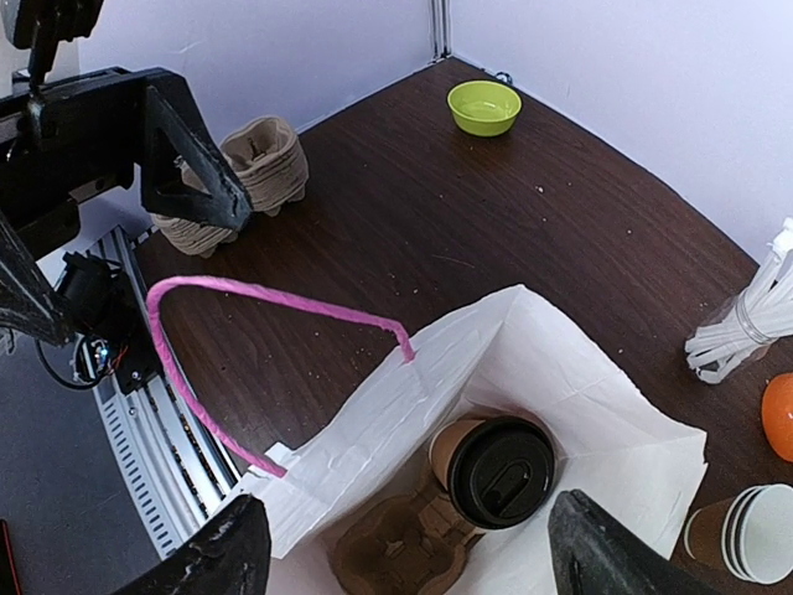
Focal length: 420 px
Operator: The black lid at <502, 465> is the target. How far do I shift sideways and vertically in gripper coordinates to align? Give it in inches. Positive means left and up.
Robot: -2.7, -5.3
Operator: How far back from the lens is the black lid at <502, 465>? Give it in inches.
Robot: 11.0
